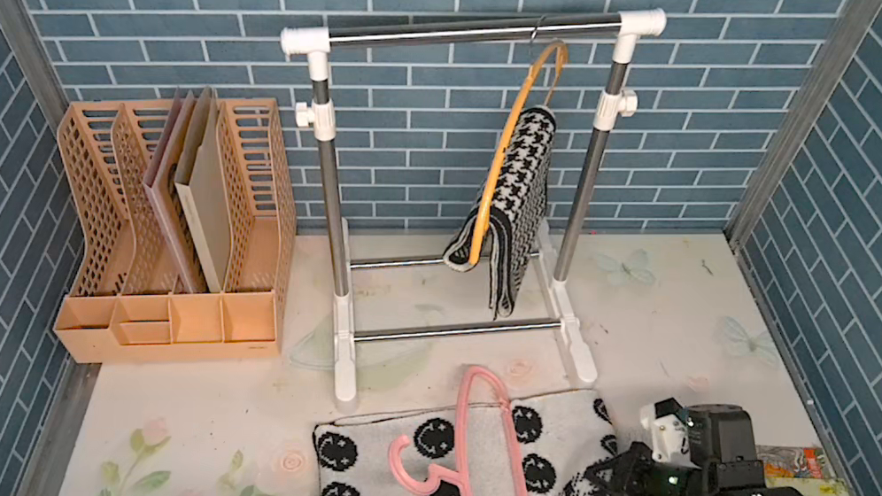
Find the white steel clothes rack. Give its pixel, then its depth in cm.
(580, 357), 101.2 cm
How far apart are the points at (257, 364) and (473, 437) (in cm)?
36.2
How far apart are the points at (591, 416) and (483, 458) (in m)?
0.17
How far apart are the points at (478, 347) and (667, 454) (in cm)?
35.8
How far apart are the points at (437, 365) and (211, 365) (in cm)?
36.5
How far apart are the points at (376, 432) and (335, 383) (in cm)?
9.6
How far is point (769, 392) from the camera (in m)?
1.03
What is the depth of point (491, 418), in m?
0.97
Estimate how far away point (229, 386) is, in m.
1.03
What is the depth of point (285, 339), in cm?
107.9
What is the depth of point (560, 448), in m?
0.92
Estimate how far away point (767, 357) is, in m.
1.07
